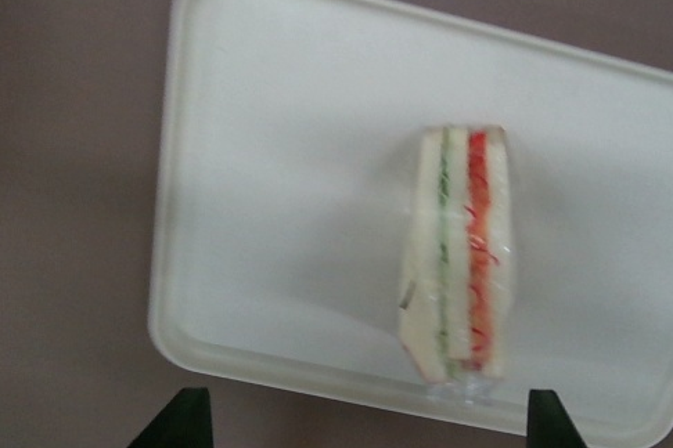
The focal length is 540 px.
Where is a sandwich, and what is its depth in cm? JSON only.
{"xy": [459, 255], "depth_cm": 28.0}
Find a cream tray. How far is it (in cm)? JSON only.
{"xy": [285, 161], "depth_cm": 33.2}
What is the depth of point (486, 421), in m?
0.398
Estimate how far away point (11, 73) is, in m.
0.315
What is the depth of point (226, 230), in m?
0.348
